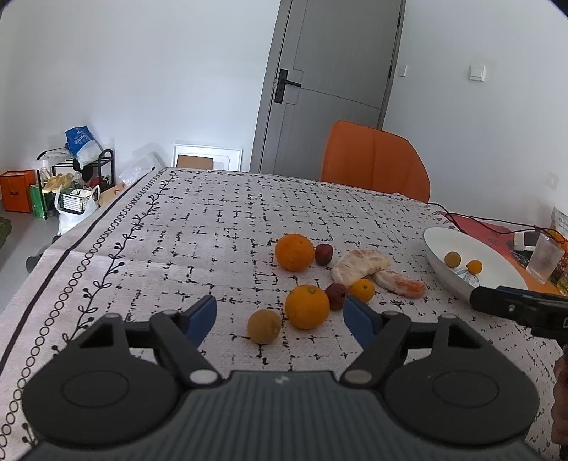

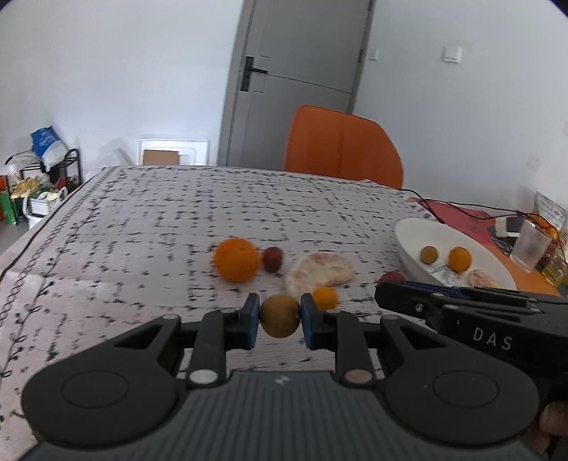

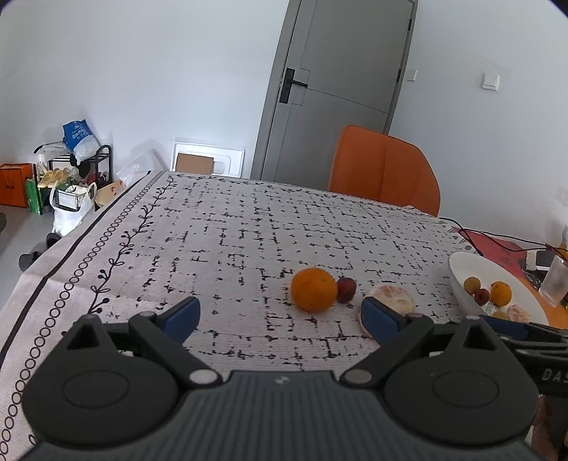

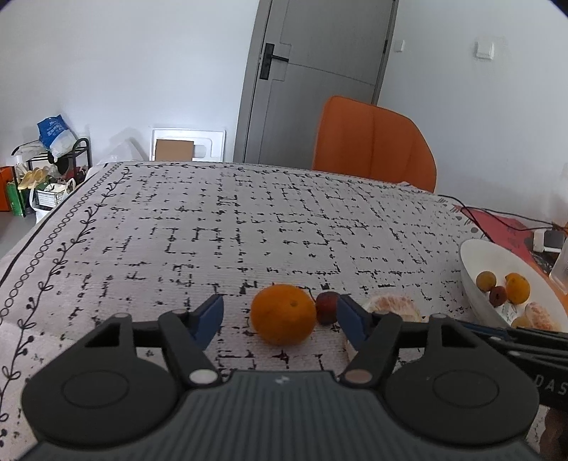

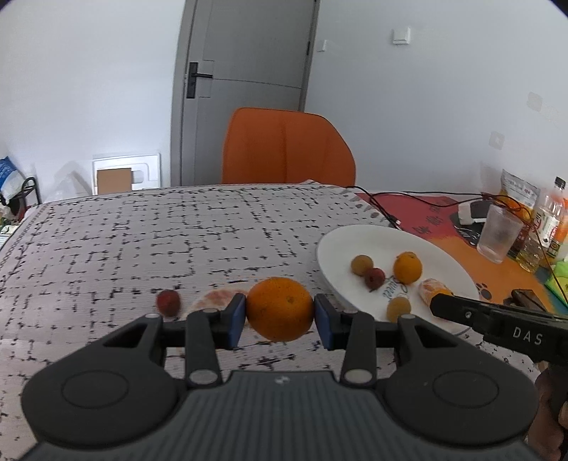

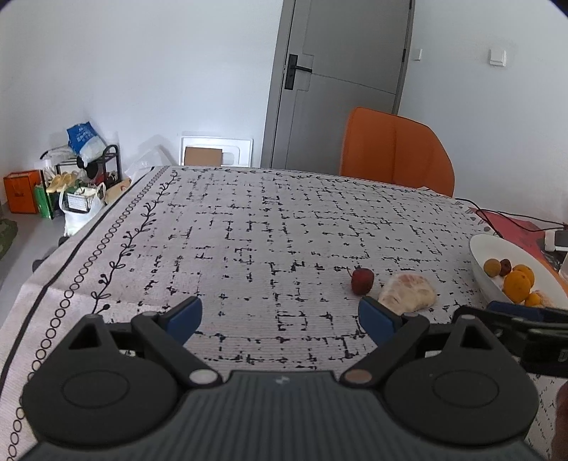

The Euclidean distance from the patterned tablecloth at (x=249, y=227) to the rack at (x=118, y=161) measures 169 cm.
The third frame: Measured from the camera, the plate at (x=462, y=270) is 33 cm away.
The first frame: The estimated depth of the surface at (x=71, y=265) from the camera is 21 cm.
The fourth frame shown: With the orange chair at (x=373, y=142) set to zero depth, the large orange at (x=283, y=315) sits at -60 cm.
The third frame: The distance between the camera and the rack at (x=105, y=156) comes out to 140 cm.
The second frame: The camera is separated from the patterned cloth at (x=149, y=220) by 30 cm.
